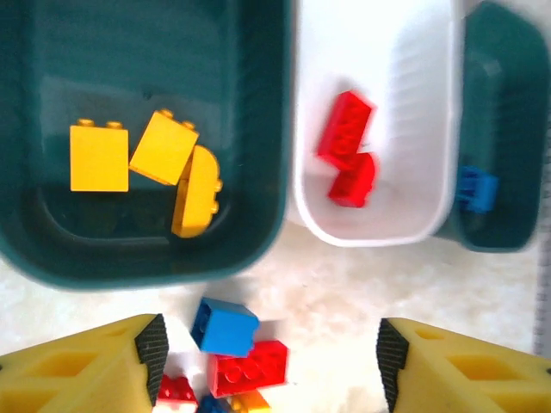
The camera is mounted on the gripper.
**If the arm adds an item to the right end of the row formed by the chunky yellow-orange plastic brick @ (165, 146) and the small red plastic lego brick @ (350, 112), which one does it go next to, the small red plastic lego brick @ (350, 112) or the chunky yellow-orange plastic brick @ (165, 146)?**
The small red plastic lego brick

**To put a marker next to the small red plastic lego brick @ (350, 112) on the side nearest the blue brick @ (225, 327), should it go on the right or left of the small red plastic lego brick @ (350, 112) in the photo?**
Left

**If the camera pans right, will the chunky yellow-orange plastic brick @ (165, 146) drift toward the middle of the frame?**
No

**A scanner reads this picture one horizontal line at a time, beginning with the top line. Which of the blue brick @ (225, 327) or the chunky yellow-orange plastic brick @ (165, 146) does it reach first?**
The chunky yellow-orange plastic brick

